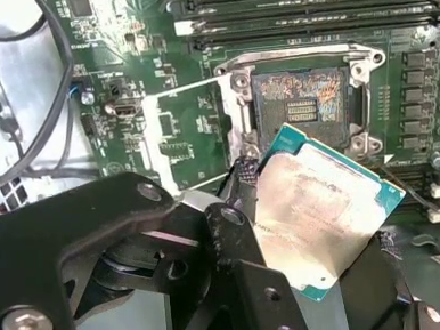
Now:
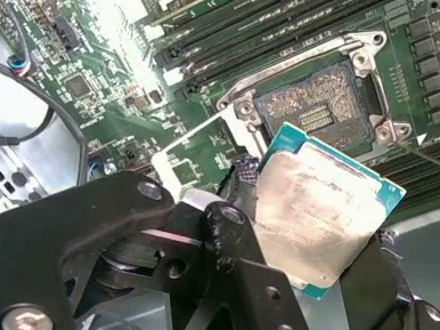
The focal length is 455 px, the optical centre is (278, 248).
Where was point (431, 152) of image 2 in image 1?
[394, 172]
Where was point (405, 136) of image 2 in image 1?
[375, 151]
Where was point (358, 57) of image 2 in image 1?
[356, 68]
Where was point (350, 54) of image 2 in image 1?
[350, 62]
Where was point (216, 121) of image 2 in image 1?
[209, 84]
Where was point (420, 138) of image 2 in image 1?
[386, 157]
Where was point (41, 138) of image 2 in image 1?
[21, 45]
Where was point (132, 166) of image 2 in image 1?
[112, 102]
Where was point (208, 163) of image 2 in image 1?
[188, 123]
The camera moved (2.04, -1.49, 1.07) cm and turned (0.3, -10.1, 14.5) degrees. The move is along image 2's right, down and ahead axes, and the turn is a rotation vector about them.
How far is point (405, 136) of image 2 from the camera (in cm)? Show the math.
In image 1: (375, 151)
Lens distortion: small
With the camera's turn undone = (375, 151) rotated by (-0.3, 10.1, -14.5) degrees = (433, 116)
Parallax in x = 433 - 405 = 28 px
Pixels from centre = 433 - 278 = 155 px
Depth = (focal length * move right - pixels from centre * move ahead) / parallax = (455 * 2.04 - 155 * 1.07) / 28 = (928.2 - 165.85) / 28 = 762.35 / 28 = 27.2 cm
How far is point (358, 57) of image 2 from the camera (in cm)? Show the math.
In image 1: (356, 68)
Lens distortion: small
With the camera's turn undone = (356, 68) rotated by (-0.3, 10.1, -14.5) degrees = (391, 39)
Parallax in x = 391 - 358 = 33 px
Pixels from centre = 391 - 278 = 113 px
Depth = (focal length * move right - pixels from centre * move ahead) / parallax = (455 * 2.04 - 113 * 1.07) / 33 = (928.2 - 120.91) / 33 = 807.29 / 33 = 24.5 cm
